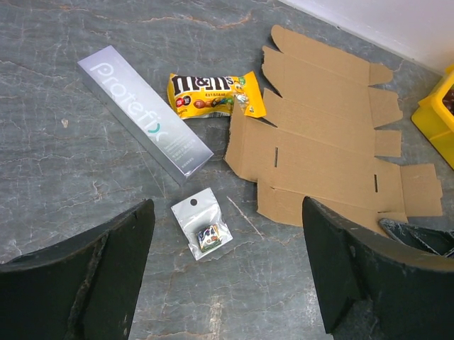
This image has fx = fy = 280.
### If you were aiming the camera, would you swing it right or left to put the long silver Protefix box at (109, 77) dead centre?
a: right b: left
b

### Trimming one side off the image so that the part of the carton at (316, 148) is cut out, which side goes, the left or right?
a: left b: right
b

